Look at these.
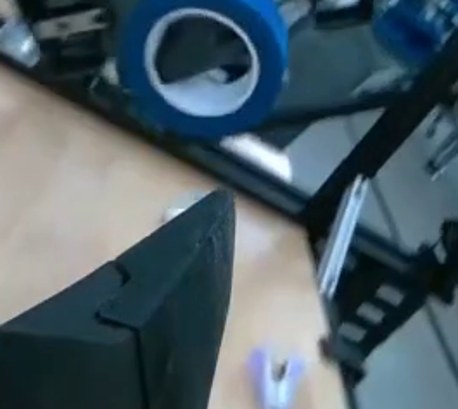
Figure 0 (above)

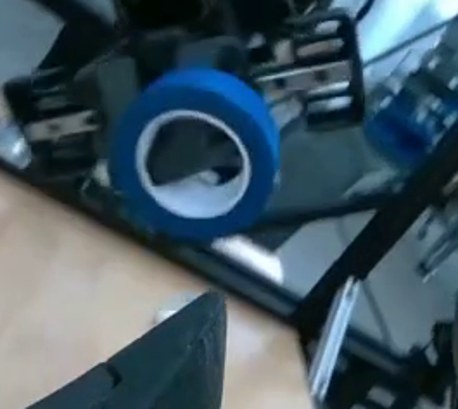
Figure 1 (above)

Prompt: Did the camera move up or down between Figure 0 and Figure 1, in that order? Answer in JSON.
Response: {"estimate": "up"}

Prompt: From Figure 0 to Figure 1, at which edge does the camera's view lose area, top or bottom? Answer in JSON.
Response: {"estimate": "bottom"}

